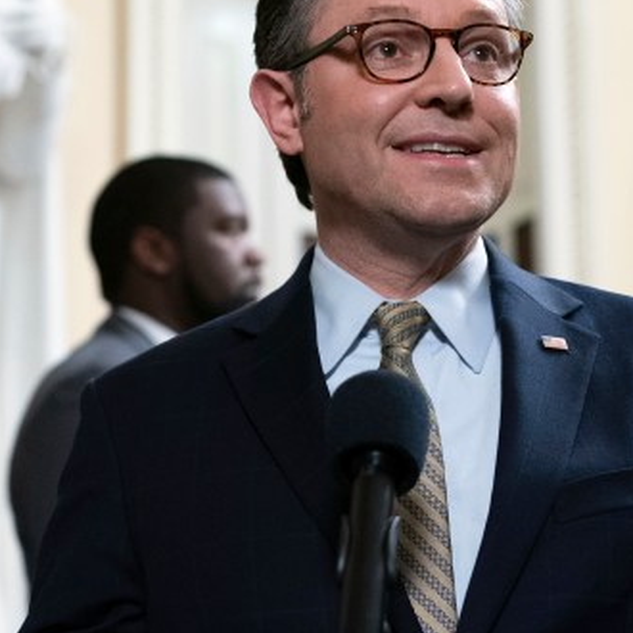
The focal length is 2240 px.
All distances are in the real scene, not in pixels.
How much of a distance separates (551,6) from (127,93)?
1.94m

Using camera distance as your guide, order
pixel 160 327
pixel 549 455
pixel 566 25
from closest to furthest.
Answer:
pixel 549 455
pixel 160 327
pixel 566 25

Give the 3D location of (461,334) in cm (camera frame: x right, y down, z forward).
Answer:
(14, 2, 212)

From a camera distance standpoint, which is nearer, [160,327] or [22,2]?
[160,327]

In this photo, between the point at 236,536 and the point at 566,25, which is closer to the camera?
the point at 236,536

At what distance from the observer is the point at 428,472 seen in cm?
196

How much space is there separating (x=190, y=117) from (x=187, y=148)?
211 mm

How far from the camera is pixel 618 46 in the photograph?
339 inches

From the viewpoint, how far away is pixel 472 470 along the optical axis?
2.01 m

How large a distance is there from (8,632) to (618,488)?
4.21 meters

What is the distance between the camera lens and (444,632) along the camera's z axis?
6.19 feet

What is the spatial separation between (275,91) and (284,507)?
497mm

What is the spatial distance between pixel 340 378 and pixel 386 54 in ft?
1.01

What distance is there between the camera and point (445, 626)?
1.89 metres

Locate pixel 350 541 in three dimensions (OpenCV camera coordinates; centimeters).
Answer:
(2, 15, 146)

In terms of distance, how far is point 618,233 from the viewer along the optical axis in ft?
27.6

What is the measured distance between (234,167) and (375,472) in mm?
6460

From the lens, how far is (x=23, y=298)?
6369 millimetres

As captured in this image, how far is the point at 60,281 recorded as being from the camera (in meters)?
6.43

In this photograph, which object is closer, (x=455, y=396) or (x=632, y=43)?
(x=455, y=396)

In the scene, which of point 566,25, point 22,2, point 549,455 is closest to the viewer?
point 549,455

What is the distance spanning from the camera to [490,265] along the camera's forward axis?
2198 mm

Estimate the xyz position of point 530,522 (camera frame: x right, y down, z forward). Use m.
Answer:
(0.18, 0.18, 1.91)
